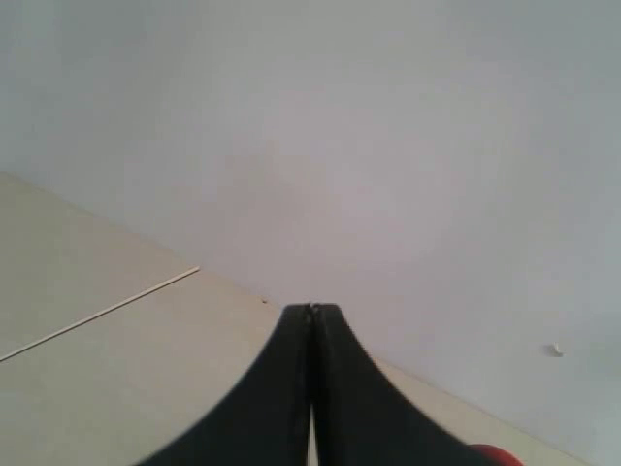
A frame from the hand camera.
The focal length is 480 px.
<question>Can you measure the white wall seen at (388, 146) to point (168, 36)? No need to be exact.</question>
<answer>37cm</answer>
<question>What's the camera depth reading for the white wall seen at (388, 146)? No need to be exact.</question>
<answer>64cm</answer>
<question>Give the range difference of point (229, 128) relative to point (569, 275). No need to be exact.</question>
<answer>11cm</answer>
<question>I'm trying to figure out if point (168, 36) or point (578, 21) is closer to the camera. Which?</question>
<answer>Point (578, 21)</answer>
<question>Say whether point (191, 196) is located less than 30cm from the camera that shot this.</question>
<answer>Nope</answer>
